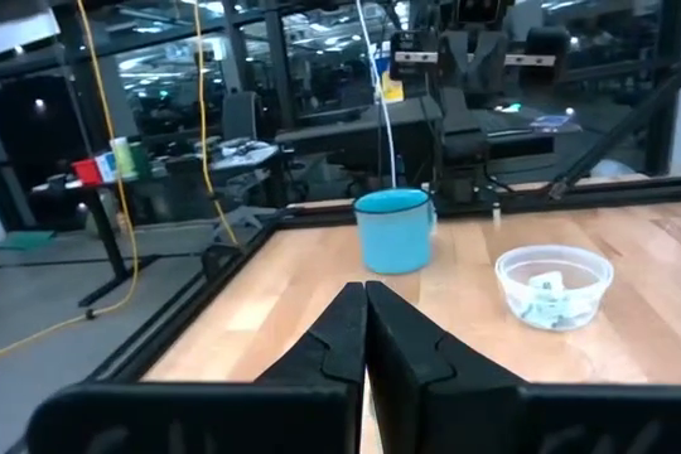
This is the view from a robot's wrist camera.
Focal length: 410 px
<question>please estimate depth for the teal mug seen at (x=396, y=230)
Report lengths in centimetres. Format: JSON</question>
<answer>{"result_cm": 53.7}</answer>
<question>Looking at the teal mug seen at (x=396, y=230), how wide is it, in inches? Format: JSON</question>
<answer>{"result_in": 4.1}</answer>
